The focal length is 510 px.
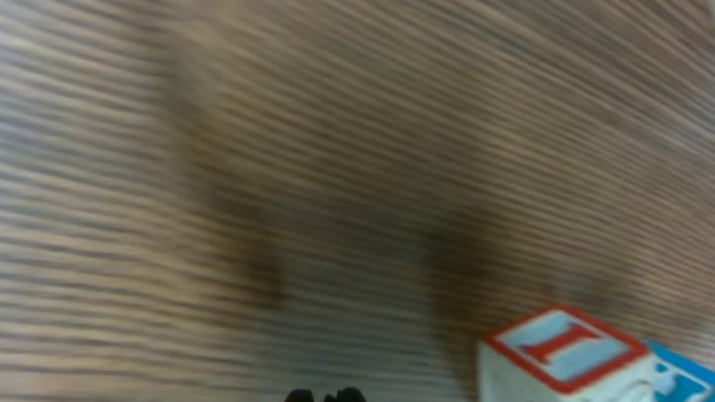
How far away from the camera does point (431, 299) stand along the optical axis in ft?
0.418

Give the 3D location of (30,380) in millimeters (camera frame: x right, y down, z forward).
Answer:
(-62, 34, 90)

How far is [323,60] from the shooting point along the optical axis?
0.334 feet

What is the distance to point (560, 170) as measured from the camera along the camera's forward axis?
13.7 centimetres

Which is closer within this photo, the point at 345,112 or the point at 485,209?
the point at 345,112

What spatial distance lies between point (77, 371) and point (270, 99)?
0.064m

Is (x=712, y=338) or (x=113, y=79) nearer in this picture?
(x=113, y=79)

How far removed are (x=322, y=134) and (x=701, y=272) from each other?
0.489ft

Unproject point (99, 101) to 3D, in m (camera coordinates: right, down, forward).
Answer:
(-0.044, -0.017, 0.086)

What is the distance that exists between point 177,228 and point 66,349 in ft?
0.102

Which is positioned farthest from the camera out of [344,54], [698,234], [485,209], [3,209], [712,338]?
[712,338]

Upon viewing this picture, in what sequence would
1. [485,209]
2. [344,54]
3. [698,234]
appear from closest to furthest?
[344,54] < [485,209] < [698,234]

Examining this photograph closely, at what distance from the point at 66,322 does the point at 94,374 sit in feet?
0.041

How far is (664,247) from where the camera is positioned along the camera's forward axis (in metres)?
0.165

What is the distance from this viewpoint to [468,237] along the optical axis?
128 millimetres

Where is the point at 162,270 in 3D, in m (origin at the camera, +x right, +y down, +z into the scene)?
(-0.038, 0.014, 0.097)

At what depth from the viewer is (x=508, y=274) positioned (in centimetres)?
13.7

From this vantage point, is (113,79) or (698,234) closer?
(113,79)

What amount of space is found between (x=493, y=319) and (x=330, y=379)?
0.049 meters

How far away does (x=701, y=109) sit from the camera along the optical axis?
156mm

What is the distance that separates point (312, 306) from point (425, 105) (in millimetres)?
51

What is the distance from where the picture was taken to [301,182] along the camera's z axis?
10.5 centimetres

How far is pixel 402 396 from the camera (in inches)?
5.16
